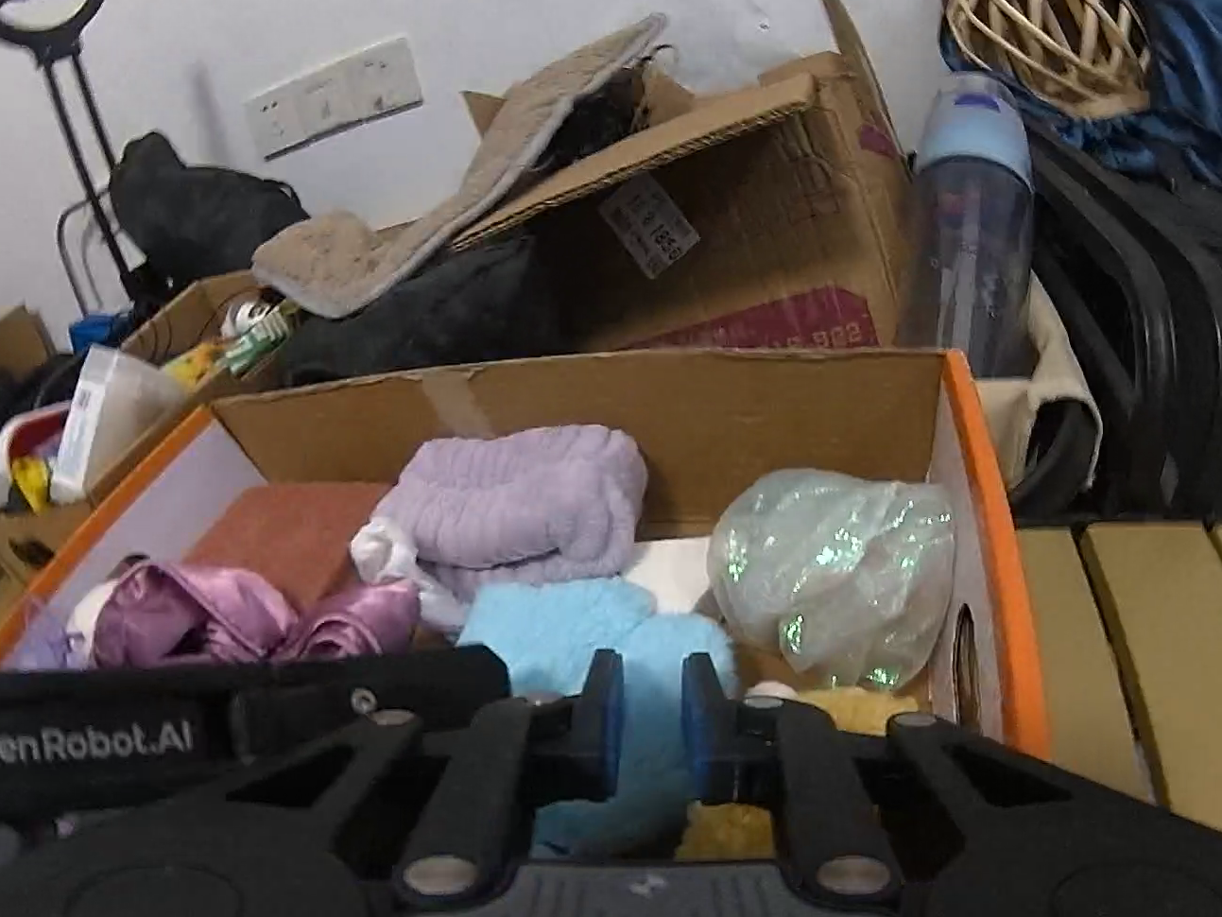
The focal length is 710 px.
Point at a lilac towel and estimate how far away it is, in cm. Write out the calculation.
Pixel: (536, 506)
Edge pixels: (400, 525), (642, 498)
Size in the image = √((642 - 400)² + (525 - 498)²) = 244 px
Real size ≈ 8.2 cm
Depth = focal length × real size / size in the image = 710 × 8.2 / 244 = 23.9 cm
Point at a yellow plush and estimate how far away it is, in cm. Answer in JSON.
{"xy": [735, 830], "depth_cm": 12.0}
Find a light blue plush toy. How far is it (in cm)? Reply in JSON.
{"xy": [546, 633], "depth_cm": 18.5}
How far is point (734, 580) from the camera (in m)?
0.18
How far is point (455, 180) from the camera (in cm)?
74.9
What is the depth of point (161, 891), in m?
0.04
